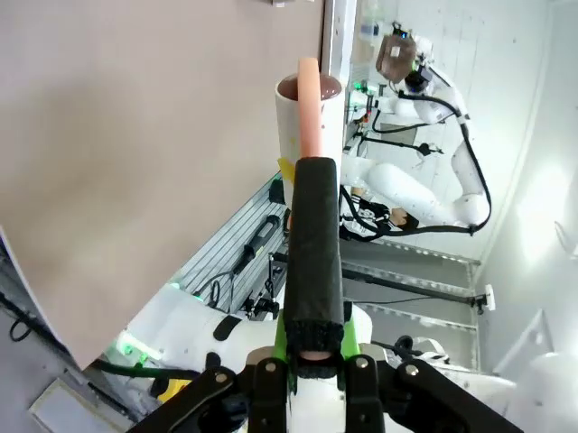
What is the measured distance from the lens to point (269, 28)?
47.3 cm

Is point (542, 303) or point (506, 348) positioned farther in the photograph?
point (506, 348)

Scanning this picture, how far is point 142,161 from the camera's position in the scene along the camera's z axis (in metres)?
0.30

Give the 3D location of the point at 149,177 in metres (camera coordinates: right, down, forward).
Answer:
(-0.144, -0.046, 0.315)

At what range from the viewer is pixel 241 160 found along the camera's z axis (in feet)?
1.67

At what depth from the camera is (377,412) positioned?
75 mm

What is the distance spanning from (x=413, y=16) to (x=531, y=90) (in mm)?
1639

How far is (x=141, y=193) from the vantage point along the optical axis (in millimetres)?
308

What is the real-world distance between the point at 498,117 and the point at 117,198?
4099 mm

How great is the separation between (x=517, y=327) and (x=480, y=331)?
2.446 ft

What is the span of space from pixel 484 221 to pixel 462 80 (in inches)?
119.66

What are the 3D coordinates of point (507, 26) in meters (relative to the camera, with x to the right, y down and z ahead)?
(2.460, -2.202, 2.622)

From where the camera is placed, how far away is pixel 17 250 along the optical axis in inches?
7.13

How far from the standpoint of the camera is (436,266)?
13.490 ft

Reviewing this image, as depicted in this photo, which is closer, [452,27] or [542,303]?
[542,303]

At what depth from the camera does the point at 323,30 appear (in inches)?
28.02

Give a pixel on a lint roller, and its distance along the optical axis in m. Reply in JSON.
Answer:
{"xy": [313, 234], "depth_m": 0.119}

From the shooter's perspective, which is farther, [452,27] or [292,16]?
[452,27]
